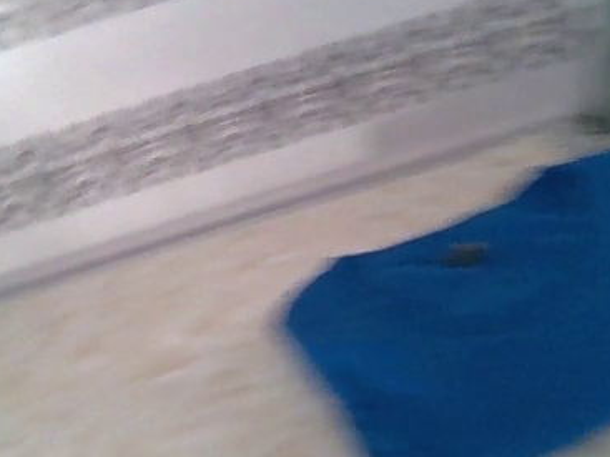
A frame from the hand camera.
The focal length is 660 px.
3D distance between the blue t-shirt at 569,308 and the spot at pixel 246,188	0.287 meters
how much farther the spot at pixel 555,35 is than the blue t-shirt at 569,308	0.189 meters
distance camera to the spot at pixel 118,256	0.516 meters
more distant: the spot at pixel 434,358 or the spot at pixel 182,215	the spot at pixel 182,215
